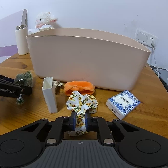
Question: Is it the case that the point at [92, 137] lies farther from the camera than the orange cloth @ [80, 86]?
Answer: No.

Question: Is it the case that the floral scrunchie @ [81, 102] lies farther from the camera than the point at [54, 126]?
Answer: Yes.

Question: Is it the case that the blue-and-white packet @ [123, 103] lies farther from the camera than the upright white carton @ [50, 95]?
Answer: Yes.

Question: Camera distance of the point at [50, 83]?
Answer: 14.1 centimeters.

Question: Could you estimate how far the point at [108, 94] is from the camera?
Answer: 21.9 centimeters.

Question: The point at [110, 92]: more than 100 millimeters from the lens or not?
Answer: Yes.

